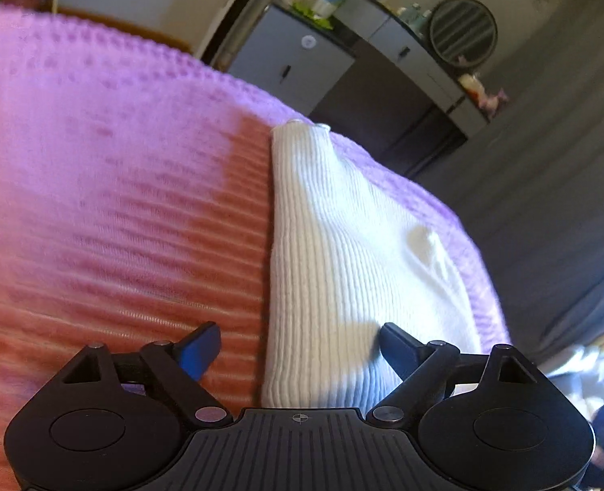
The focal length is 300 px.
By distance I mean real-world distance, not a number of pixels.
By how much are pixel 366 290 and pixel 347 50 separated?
1.123 m

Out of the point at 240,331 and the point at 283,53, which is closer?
the point at 240,331

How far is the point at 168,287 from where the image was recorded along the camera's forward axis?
134 millimetres

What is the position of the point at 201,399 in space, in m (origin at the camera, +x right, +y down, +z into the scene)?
(-0.025, 0.038, 0.065)

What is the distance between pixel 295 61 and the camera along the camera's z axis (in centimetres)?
97.8

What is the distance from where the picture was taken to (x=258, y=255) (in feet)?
0.590

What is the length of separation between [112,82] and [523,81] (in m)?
1.759

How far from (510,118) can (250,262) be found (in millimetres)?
1534

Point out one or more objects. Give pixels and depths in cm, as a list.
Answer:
- pink ribbed bedspread (117,189): 14.0 cm
- white ribbed knit garment (339,246): 15.6 cm
- round fan (463,32): 112.0 cm
- bed stand grey cabinets (290,64): 98.4 cm

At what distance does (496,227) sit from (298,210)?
123.5 centimetres

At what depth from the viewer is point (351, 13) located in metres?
0.949

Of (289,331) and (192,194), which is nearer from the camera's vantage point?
(289,331)

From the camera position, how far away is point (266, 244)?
188 mm

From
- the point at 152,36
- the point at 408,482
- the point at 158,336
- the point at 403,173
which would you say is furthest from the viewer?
the point at 403,173

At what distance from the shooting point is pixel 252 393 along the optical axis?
13.0 centimetres

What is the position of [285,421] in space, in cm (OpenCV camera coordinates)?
(-0.4, 3.9, 5.8)

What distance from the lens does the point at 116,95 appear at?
0.558 feet

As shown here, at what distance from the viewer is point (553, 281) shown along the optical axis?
80.3 centimetres
